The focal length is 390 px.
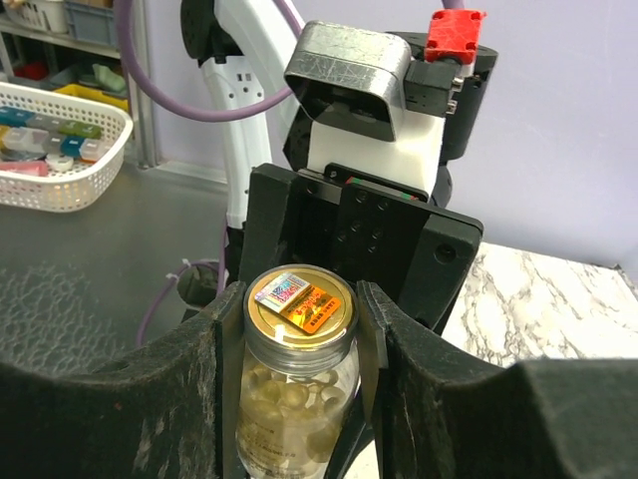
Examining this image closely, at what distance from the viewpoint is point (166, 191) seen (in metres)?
0.712

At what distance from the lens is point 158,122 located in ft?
2.339

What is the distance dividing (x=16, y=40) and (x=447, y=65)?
2.771 m

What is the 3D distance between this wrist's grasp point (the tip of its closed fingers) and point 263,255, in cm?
3.7

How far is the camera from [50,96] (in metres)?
0.693

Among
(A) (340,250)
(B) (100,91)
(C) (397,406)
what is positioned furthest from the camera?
(B) (100,91)

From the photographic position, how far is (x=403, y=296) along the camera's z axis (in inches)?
6.30

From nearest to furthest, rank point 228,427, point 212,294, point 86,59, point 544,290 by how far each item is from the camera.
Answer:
point 228,427 < point 212,294 < point 544,290 < point 86,59

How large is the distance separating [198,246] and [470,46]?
0.558 metres

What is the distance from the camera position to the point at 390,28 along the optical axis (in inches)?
23.22

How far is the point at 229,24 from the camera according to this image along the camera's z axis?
370mm

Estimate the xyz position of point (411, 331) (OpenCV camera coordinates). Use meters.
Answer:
(0.022, 0.022, 0.094)

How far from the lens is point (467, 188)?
76.8 cm

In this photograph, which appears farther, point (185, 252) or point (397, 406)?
point (185, 252)

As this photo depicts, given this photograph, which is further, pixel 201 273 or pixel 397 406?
pixel 201 273

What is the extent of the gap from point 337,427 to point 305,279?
0.058m

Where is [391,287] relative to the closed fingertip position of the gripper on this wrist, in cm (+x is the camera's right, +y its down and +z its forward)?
(4.0, 0.3, 3.4)

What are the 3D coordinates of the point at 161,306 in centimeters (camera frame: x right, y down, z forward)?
(-21.9, 9.0, 53.9)

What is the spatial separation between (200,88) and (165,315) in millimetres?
389

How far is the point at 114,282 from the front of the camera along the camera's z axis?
0.548 meters

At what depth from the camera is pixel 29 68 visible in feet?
7.145

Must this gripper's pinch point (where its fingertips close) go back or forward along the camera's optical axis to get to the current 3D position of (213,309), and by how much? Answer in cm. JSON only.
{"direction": "back", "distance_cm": 3.8}

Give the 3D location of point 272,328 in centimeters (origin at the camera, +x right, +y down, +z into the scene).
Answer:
(-1.5, 2.7, 12.3)

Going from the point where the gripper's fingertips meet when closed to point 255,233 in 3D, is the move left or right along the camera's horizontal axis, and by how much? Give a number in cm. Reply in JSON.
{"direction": "left", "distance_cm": 2.3}

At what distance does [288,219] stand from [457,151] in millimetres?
114

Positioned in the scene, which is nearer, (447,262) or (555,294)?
(447,262)

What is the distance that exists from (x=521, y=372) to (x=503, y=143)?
0.756m
